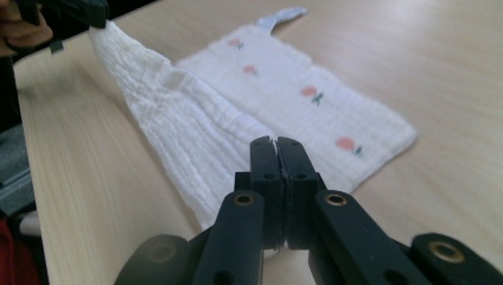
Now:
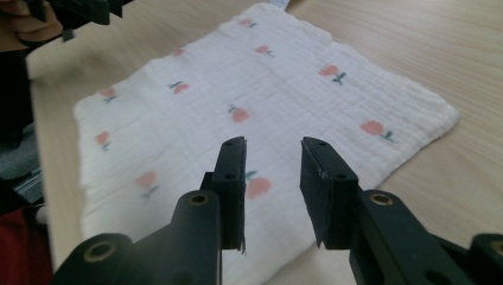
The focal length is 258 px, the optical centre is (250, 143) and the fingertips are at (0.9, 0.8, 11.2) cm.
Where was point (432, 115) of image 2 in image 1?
[396, 133]
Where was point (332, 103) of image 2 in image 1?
[311, 121]
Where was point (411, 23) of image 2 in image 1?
[381, 51]
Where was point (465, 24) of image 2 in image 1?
[424, 54]
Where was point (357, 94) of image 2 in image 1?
[333, 113]
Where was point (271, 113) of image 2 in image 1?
[257, 128]
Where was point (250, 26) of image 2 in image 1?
[238, 47]
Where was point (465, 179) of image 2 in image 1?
[421, 189]
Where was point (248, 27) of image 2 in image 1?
[236, 48]
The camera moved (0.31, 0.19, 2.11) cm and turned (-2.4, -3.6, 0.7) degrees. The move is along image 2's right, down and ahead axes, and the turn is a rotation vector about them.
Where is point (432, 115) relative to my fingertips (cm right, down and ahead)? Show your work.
Same point in image 1: (396, 133)
Lens distortion: small
Without the rotation = (396, 133) rotated by (2.4, 3.6, -0.7) degrees = (418, 120)
Parallax in x = 418 - 432 = -14 px
Pixels from centre = 418 - 250 = 168 px
Depth = (focal length * move right - pixels from centre * move ahead) / parallax = (258 * 0.31 - 168 * 2.11) / (-14) = (79.98 - 354.48) / (-14) = -274.5 / (-14) = 19.6 cm
Right of the camera ~ 14.0 cm
Down from the camera ~ -2.1 cm
From the fingertips = (right, down, depth) - fingertips = (14.0, -2.1, 19.6) - (0.9, 0.8, 11.2) = (13.1, -2.9, 8.4) cm
Would closing now pinch that exact spot? no
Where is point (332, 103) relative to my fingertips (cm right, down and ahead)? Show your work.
Same point in image 1: (311, 121)
Lens distortion: small
Without the rotation = (311, 121) rotated by (2.4, 3.6, -0.7) degrees = (328, 109)
Parallax in y = 109 - 103 = 6 px, too small to triangulate
Depth ~ 22.0 cm
Right of the camera = (x - centre x) * depth / focal length = (332 - 250) * 22.0 / 258 = 7.0 cm
Down from the camera = (y - centre y) * depth / focal length = (103 - 143) * 22.0 / 258 = -3.4 cm
From the fingertips = (right, down, depth) - fingertips = (7.0, -3.4, 22.0) - (0.9, 0.8, 11.2) = (6.1, -4.2, 10.8) cm
Would closing now pinch that exact spot? no
